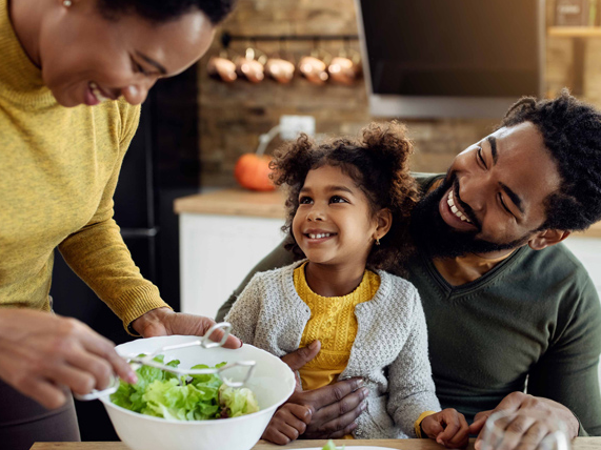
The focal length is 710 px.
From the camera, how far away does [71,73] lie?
0.83 meters

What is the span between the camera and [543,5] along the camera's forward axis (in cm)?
252

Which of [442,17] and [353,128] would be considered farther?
[353,128]

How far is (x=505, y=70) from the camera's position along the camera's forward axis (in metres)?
2.68

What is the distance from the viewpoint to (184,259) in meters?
2.81

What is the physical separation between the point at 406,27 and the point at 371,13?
0.15 meters

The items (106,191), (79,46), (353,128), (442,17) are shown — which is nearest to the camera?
(79,46)

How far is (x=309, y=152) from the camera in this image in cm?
146

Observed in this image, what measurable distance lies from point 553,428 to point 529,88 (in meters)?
1.94

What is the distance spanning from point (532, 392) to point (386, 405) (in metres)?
0.32

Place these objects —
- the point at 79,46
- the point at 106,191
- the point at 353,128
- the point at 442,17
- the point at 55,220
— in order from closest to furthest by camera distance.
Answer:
the point at 79,46 → the point at 55,220 → the point at 106,191 → the point at 442,17 → the point at 353,128

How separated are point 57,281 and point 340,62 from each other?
1.43 m

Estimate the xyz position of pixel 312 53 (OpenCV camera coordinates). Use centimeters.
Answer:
(5, -76, 313)

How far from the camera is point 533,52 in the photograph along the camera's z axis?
8.50ft

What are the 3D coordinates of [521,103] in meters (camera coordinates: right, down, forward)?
(0.46, -0.26, 1.48)

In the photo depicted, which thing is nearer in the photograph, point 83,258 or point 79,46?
point 79,46

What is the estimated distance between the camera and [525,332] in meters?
1.36

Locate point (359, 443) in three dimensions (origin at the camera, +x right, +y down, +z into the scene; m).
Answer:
(0.08, 0.31, 1.03)

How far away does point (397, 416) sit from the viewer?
1.26 m

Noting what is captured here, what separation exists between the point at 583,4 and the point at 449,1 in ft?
1.65

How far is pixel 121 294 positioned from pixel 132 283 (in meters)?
0.03

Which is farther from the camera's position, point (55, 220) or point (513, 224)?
point (513, 224)

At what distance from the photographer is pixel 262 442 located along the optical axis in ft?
3.39
